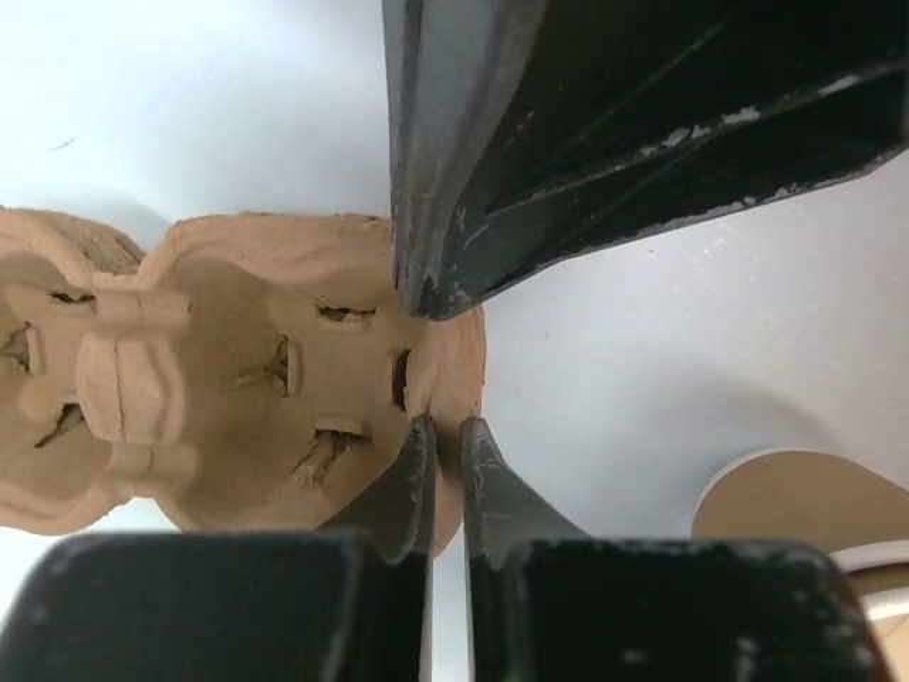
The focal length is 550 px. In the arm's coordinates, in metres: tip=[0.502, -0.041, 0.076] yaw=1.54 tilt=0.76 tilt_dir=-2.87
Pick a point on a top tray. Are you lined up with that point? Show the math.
Top tray: pixel (243, 370)
Spot straight below the gripper: (503, 368)
Gap right in the picture ≈ -0.079 m
Gap up in the picture ≈ 0.005 m
Picture right, in the arm's axes = (cos(yaw), sin(yaw)) = (cos(1.54), sin(1.54)) = (0.031, 1.000)
Picture up, in the arm's axes = (-sin(yaw), cos(yaw)) = (-1.000, 0.031)
Move = gap right × picture right + gap up × picture up = -0.079 × (0.031, 1.000) + 0.005 × (-1.000, 0.031) = (-0.007, -0.079) m
New position = tip + move = (0.502, -0.041) + (-0.007, -0.079) = (0.495, -0.120) m
Length of the move = √((-0.007)² + (-0.079)²) = 0.079 m
Lined up (within 0.02 m)? 0.079 ≥ 0.02, so no
